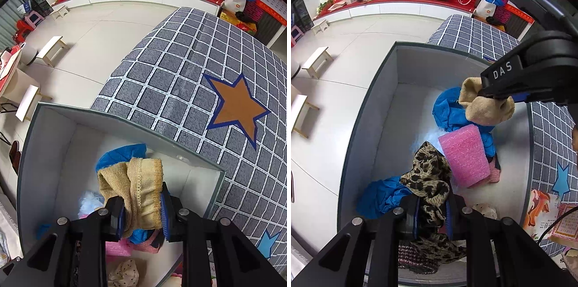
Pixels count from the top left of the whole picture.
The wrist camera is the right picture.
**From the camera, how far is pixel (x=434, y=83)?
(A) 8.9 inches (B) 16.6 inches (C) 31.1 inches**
A

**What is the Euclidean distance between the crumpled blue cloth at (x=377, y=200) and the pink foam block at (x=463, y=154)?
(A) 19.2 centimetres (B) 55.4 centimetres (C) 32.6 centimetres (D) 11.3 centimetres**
D

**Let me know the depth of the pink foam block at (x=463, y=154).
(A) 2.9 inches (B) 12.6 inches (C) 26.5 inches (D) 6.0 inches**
D

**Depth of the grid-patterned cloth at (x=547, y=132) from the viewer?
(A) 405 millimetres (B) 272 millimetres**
B

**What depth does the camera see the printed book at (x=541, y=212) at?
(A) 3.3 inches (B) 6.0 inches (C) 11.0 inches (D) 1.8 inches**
B

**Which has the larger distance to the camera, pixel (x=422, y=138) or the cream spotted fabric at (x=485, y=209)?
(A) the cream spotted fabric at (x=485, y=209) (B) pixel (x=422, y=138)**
B

